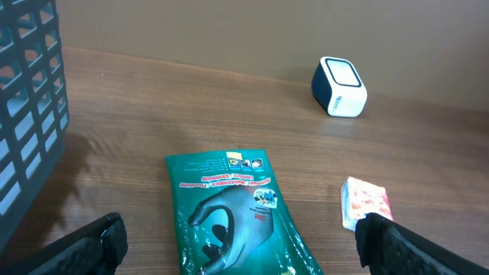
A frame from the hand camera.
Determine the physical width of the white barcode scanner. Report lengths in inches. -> 4.7
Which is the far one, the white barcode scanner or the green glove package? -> white barcode scanner
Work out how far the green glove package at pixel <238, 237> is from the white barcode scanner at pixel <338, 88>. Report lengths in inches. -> 15.1
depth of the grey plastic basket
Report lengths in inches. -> 8.4
